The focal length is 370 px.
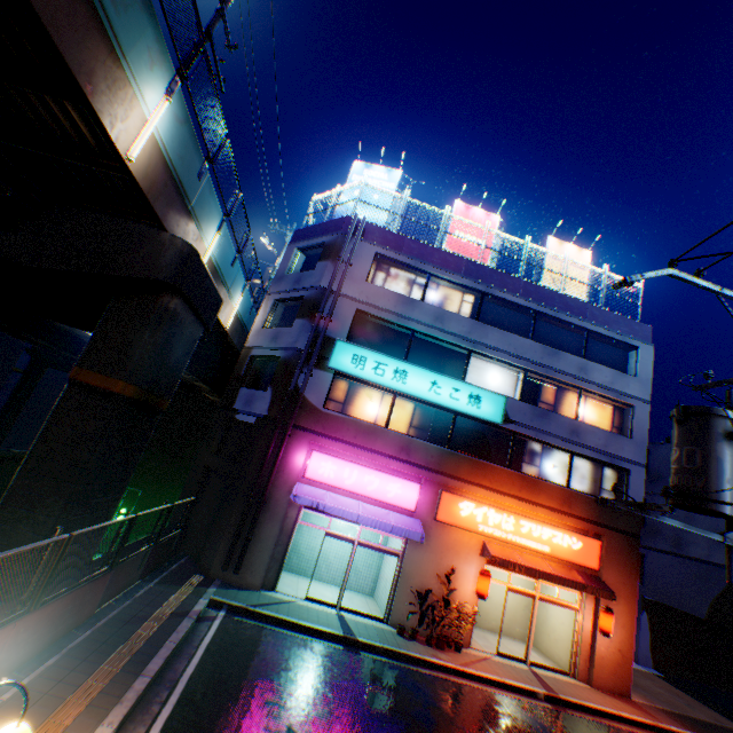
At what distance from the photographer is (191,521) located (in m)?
14.8

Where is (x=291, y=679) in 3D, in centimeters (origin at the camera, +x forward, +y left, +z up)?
(857, 175, -732)

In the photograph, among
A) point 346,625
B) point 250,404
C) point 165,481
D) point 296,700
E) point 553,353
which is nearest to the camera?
point 296,700

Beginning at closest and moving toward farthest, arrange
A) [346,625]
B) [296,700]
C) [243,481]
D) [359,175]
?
1. [296,700]
2. [346,625]
3. [243,481]
4. [359,175]

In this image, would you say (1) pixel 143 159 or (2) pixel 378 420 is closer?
(1) pixel 143 159

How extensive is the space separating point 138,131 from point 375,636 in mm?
15431

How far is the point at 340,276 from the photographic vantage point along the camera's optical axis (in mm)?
16344

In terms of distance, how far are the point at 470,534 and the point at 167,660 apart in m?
10.8

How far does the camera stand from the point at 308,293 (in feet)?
53.5

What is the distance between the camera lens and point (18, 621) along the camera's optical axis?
5.66 meters

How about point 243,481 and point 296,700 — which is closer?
point 296,700

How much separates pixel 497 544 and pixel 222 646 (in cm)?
1038

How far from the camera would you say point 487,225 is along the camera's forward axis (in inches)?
809

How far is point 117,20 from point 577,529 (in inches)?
823

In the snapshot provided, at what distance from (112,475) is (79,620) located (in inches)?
146

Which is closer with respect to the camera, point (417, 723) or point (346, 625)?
point (417, 723)

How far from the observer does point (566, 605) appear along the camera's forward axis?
14688 mm

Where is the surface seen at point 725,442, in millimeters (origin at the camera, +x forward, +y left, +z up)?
(5676, -5560, -1179)

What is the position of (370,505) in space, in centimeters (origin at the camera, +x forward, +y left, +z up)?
(1421, -16, -540)

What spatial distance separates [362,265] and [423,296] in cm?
312

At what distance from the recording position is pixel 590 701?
1221 centimetres

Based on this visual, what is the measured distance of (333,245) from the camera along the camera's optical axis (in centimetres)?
1677

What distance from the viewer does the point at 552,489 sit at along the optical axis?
1535 cm
